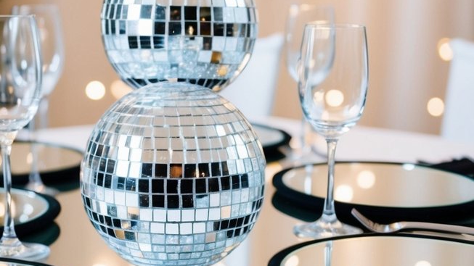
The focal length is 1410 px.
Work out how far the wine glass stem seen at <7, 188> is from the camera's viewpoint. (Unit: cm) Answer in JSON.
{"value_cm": 126.5}
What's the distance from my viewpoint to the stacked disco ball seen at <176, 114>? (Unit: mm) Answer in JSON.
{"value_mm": 1171}
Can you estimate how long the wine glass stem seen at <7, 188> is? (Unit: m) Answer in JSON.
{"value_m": 0.092}
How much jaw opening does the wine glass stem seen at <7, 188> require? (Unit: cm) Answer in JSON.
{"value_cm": 0.7}
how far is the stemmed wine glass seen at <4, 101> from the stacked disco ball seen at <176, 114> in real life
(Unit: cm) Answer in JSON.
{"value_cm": 17.8}
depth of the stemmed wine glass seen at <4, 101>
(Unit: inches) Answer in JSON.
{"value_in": 49.6}
